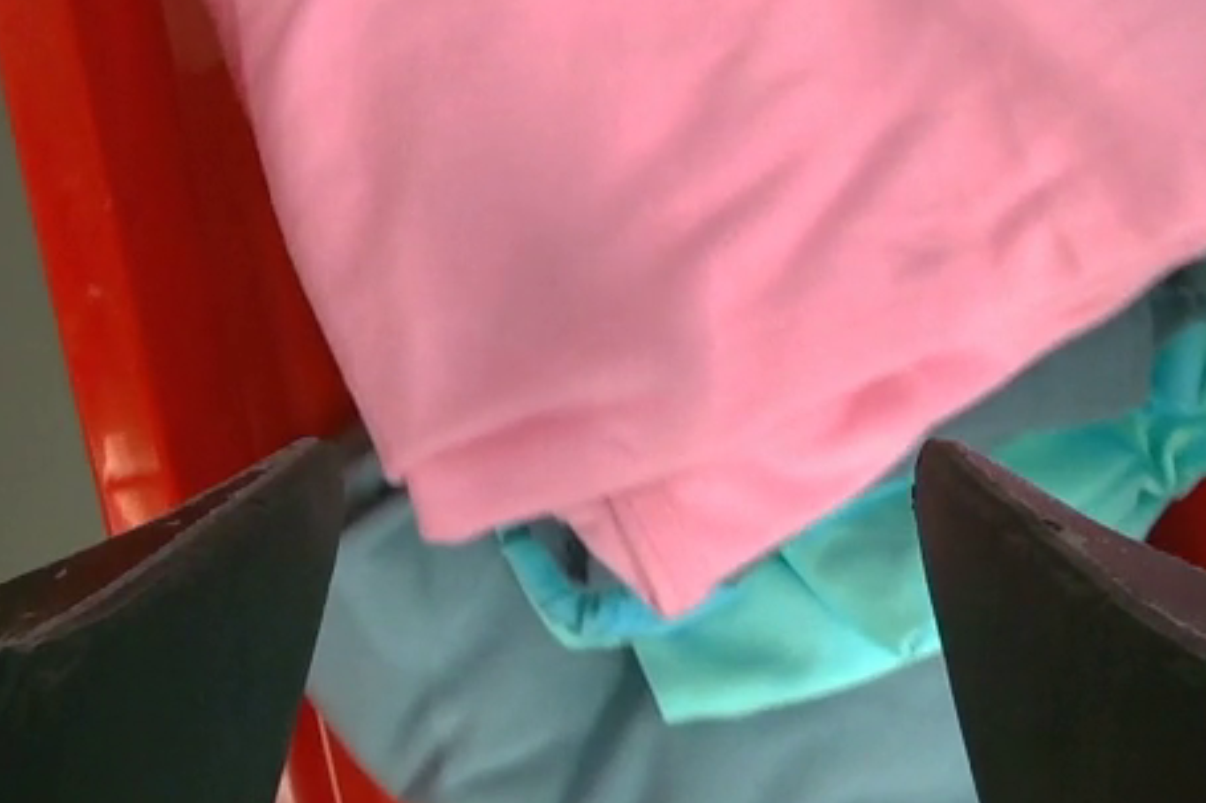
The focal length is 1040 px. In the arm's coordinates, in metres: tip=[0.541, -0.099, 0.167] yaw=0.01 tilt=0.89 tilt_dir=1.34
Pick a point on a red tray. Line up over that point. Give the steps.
Red tray: at (194, 353)
Spot straight below the gripper: (543, 414)
Gap right in the picture ≈ -0.068 m
Gap up in the picture ≈ 0.010 m
Picture right, in the arm's axes = (cos(yaw), sin(yaw)) = (cos(0.01), sin(0.01)) = (1.000, 0.010)
Picture up, in the arm's axes = (-sin(yaw), cos(yaw)) = (-0.010, 1.000)
Move = gap right × picture right + gap up × picture up = -0.068 × (1.000, 0.010) + 0.010 × (-0.010, 1.000) = (-0.068, 0.009) m
Goal = tip + move = (0.541, -0.099) + (-0.068, 0.009) = (0.473, -0.090) m
Length of the move = √((-0.068)² + 0.009²) = 0.069 m
Already lined up (within 0.02 m)? 0.069 ≥ 0.02, so no
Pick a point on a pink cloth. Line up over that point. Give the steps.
Pink cloth: at (743, 54)
Spot straight below the gripper: (543, 414)
Gap right in the picture ≈ 0.037 m
Gap up in the picture ≈ 0.071 m
Picture right, in the arm's axes = (cos(yaw), sin(yaw)) = (cos(0.01), sin(0.01)) = (1.000, 0.010)
Picture up, in the arm's axes = (-sin(yaw), cos(yaw)) = (-0.010, 1.000)
Move = gap right × picture right + gap up × picture up = 0.037 × (1.000, 0.010) + 0.071 × (-0.010, 1.000) = (0.036, 0.071) m
Goal = tip + move = (0.541, -0.099) + (0.036, 0.071) = (0.577, -0.028) m
Length of the move = √(0.036² + 0.071²) = 0.080 m
Already lined up (within 0.02 m)? 0.080 ≥ 0.02, so no
